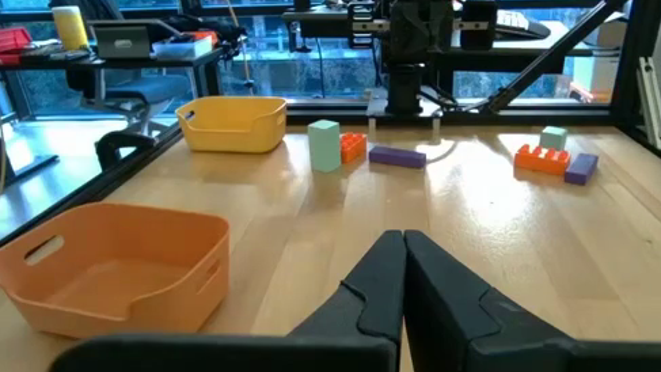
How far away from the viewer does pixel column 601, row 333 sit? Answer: 31.1 cm.
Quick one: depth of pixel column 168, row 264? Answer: 39.8 cm.
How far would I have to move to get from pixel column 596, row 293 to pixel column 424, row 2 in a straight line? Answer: 39.9 cm.
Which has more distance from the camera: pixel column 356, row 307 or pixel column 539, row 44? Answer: Pixel column 539, row 44.
